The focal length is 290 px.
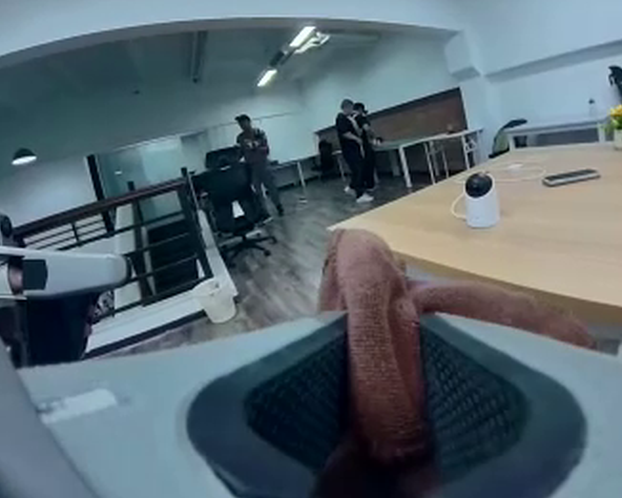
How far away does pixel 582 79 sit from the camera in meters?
1.777

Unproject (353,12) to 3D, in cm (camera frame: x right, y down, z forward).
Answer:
(28.8, -220.0, 212.0)

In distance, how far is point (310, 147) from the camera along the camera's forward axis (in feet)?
18.763

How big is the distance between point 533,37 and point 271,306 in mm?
3789

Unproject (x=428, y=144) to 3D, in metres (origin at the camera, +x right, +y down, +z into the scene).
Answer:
(1.750, -1.560, 3.910)

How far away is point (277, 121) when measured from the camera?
17.801ft

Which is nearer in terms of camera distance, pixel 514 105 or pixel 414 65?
pixel 514 105

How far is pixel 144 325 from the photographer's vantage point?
215.9 centimetres

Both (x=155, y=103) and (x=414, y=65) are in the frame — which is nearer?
(x=414, y=65)

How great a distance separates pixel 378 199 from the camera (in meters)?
4.079

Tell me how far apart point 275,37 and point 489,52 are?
152.79 inches

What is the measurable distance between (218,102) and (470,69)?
4724mm

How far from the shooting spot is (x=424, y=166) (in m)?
4.610

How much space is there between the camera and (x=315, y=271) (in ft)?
8.084

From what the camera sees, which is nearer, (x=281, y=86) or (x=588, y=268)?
(x=588, y=268)

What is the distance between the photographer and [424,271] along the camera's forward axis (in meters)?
0.513

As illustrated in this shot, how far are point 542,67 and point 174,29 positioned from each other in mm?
3757
